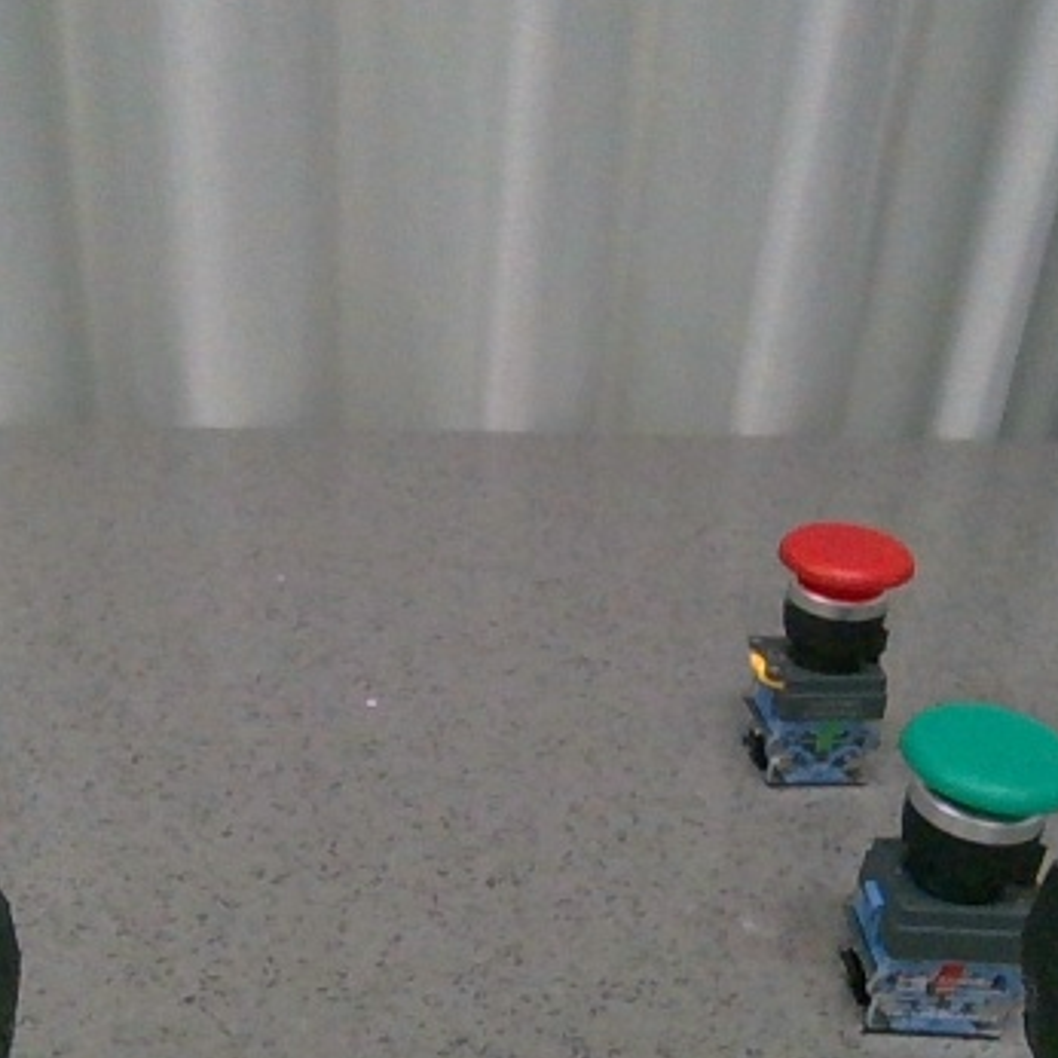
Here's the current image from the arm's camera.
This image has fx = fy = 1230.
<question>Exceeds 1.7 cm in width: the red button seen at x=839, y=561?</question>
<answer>yes</answer>
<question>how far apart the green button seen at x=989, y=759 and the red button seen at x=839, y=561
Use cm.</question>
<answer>10.2 cm</answer>
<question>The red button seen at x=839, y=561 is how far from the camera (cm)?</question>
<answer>35.1 cm</answer>
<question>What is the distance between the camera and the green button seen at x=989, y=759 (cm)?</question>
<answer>26.3 cm</answer>
